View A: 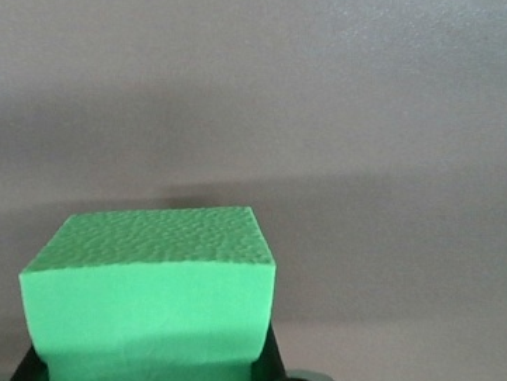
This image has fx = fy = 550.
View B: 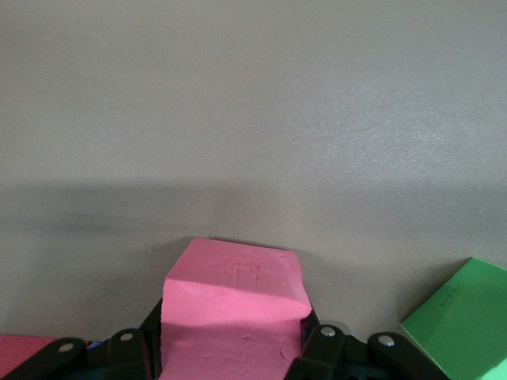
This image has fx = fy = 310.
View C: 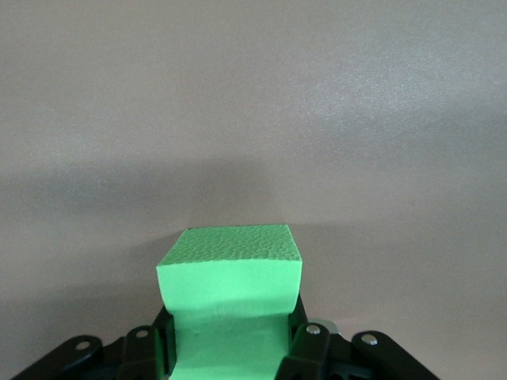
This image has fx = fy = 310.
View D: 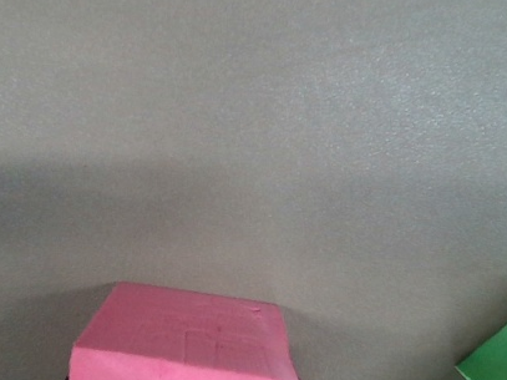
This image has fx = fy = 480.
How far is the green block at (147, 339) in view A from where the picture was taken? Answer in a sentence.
It's 12.7 cm away.
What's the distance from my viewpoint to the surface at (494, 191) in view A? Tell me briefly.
About 22.9 cm.
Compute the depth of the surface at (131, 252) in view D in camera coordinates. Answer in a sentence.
I'd say 17.2 cm.
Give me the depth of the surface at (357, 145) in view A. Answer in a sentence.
I'd estimate 22.3 cm.
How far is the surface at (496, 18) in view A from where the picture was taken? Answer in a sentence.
The surface at (496, 18) in view A sits about 21.3 cm away.
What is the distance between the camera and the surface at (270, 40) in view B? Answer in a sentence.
It's roughly 18.1 cm from the lens.
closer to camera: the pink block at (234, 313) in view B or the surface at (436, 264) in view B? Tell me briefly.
Going with the pink block at (234, 313) in view B.
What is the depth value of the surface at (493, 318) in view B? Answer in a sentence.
It's roughly 14.5 cm from the lens.
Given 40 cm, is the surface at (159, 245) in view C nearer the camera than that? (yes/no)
yes
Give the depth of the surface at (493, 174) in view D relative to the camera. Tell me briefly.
Estimated at 18.2 cm.
